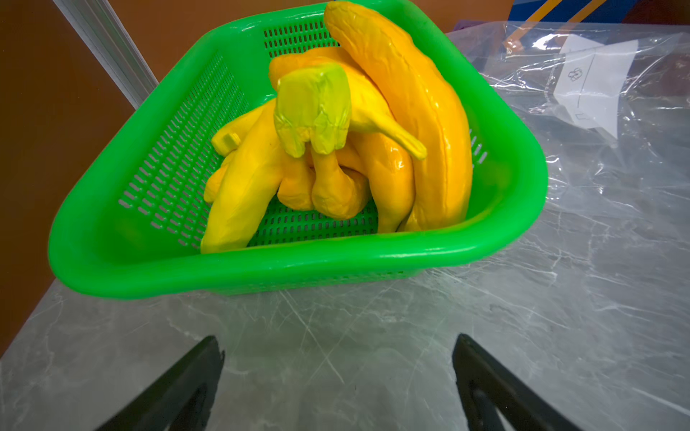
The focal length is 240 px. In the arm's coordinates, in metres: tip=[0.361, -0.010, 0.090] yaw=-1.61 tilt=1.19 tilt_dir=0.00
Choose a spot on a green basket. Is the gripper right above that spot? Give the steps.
Green basket: at (130, 220)
Spot straight below the gripper: (350, 381)
Gap right in the image ≈ -0.133 m
Gap up in the image ≈ 0.072 m
Image right, in the arm's axes = (cos(yaw), sin(yaw)) = (cos(-1.61), sin(-1.61)) = (-0.039, -0.999)
Image up, in the arm's axes = (-sin(yaw), cos(yaw)) = (0.999, -0.039)
Move = gap right * image right + gap up * image up = -0.133 * (-0.039, -0.999) + 0.072 * (0.999, -0.039) = (0.077, 0.130) m
Goal = tip + move = (0.361, -0.010) + (0.077, 0.130) = (0.438, 0.120) m
Length of the move = sqrt(0.077^2 + 0.130^2) = 0.151 m
Lined up (within 0.02 m)? 0.151 >= 0.02, so no
